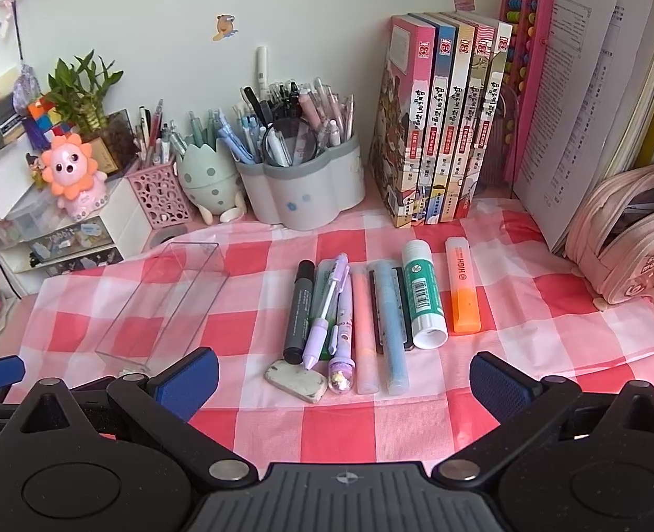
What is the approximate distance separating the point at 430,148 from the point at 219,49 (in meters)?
0.30

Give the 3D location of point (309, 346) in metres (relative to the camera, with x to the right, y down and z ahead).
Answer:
(-0.015, 0.065, 0.309)

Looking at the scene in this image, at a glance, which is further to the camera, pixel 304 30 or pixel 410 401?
pixel 304 30

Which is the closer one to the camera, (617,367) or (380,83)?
(617,367)

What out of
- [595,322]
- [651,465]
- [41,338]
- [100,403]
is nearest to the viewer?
[651,465]

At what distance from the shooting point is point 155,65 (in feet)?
1.46

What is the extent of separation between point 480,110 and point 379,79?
0.18 meters

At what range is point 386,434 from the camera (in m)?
0.27

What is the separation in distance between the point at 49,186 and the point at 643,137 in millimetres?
682

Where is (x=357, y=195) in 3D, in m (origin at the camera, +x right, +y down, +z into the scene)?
(0.038, -0.087, 0.476)

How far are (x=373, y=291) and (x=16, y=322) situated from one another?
1.722 ft

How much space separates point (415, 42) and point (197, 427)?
1.278 feet

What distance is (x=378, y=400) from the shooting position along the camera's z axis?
29.0 centimetres

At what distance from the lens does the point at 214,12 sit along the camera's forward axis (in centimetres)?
40.6

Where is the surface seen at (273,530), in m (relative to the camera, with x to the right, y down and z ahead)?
(-0.008, 0.036, 0.044)

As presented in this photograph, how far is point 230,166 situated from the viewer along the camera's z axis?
47.1 cm

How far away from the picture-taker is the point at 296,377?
1.017ft

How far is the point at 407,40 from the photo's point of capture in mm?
333

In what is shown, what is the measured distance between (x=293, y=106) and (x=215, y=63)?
15.2 cm

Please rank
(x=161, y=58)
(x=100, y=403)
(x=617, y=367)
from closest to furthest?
1. (x=100, y=403)
2. (x=617, y=367)
3. (x=161, y=58)

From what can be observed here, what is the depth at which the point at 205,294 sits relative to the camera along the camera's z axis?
41.7 centimetres

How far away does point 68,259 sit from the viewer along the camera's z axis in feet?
1.48

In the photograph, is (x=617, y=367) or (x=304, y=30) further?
(x=304, y=30)
